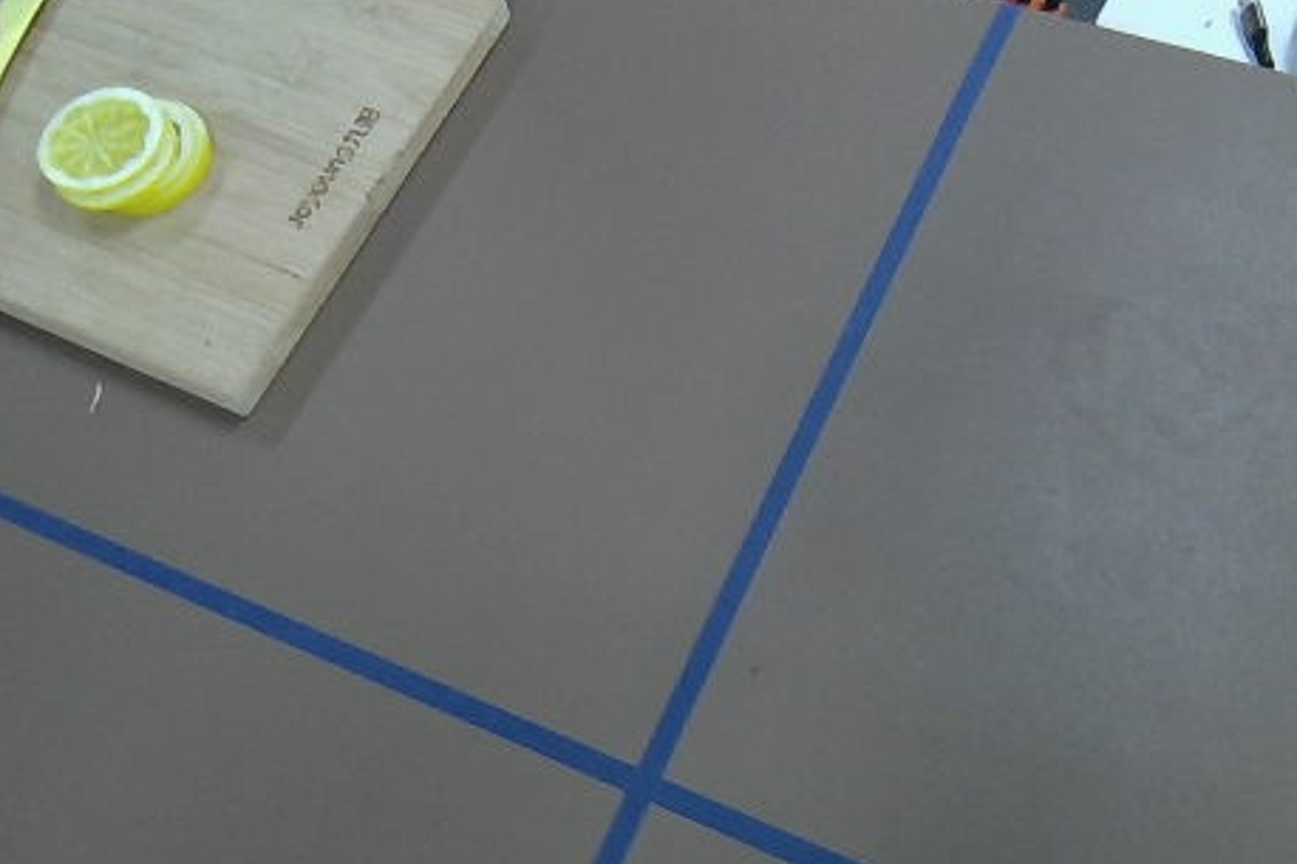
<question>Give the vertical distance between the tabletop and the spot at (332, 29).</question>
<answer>16 mm</answer>
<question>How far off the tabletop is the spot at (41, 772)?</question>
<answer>0 mm</answer>
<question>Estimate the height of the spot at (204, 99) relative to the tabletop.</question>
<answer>17 mm</answer>
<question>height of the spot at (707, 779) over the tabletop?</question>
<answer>0 mm</answer>
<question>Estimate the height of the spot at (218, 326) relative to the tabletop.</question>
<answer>15 mm</answer>
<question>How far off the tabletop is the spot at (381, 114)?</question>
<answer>16 mm</answer>
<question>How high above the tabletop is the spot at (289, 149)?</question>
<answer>16 mm</answer>
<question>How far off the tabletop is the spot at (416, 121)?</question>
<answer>15 mm</answer>
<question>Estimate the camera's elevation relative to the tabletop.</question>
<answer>482 mm</answer>
